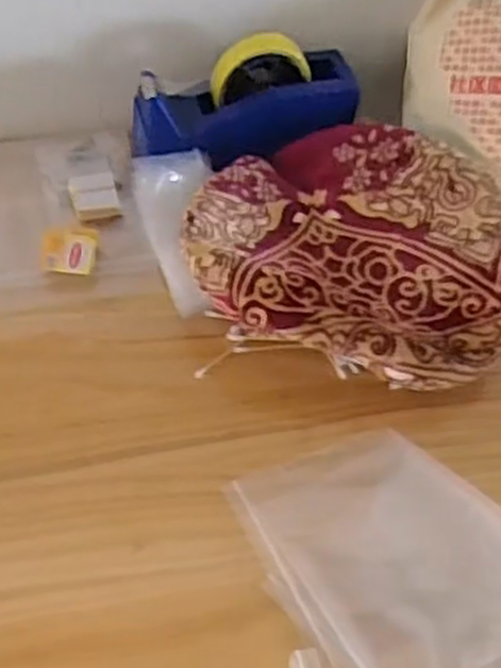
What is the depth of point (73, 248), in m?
0.702
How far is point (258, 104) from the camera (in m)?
0.698
